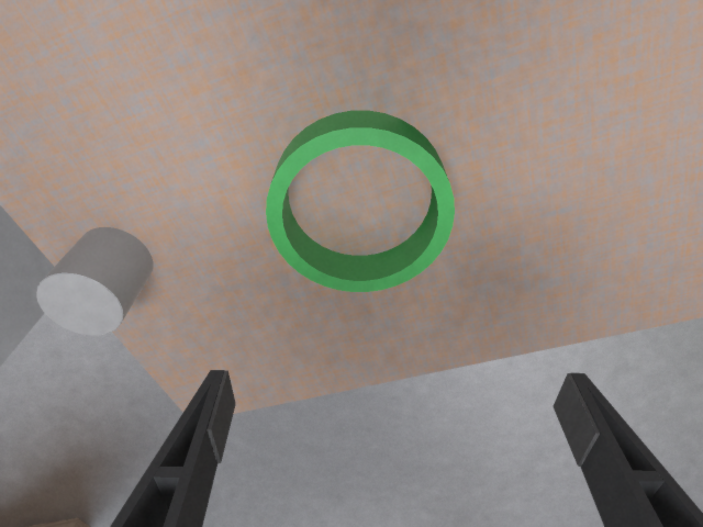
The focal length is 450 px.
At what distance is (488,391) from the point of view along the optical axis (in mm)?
1350

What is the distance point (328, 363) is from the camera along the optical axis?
0.32m

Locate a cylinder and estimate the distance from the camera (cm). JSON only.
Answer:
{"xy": [96, 281], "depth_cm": 22.1}

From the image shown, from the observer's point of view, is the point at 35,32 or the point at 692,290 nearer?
the point at 35,32

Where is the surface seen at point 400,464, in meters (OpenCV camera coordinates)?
(0.172, 0.708, 1.589)

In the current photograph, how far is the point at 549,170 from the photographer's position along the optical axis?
0.23m

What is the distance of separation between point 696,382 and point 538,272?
1421 mm

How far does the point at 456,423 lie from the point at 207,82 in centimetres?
142.9

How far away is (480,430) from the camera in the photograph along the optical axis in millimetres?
1467

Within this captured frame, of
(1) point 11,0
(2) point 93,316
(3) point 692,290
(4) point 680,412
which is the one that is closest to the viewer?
(1) point 11,0

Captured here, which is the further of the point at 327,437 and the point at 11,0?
the point at 327,437

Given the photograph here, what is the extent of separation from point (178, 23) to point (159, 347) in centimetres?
20.6

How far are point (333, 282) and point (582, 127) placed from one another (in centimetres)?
14.5

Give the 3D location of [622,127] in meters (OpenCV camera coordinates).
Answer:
(0.130, -0.065, 0.218)

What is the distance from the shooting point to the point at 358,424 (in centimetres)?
145.2

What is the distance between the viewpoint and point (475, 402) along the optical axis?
4.532 ft

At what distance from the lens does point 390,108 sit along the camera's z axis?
0.21 metres

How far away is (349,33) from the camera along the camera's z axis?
195 millimetres
